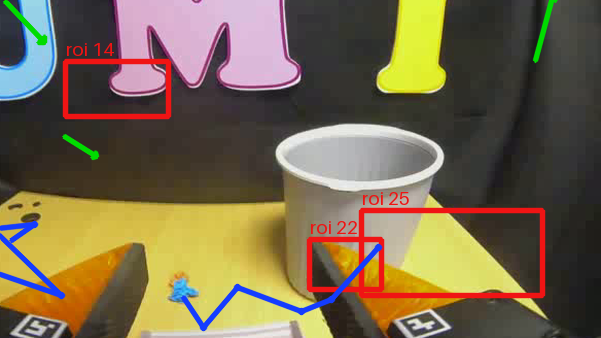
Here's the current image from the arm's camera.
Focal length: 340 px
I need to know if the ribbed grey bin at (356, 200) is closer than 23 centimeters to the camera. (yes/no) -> No
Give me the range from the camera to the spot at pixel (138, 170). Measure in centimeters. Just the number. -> 69.5
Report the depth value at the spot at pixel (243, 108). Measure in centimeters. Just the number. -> 64.7
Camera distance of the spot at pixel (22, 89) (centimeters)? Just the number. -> 51.7
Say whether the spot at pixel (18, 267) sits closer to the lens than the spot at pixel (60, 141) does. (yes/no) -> Yes
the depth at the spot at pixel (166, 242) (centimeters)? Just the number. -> 60.5
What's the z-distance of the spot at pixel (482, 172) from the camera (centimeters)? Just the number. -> 81.5
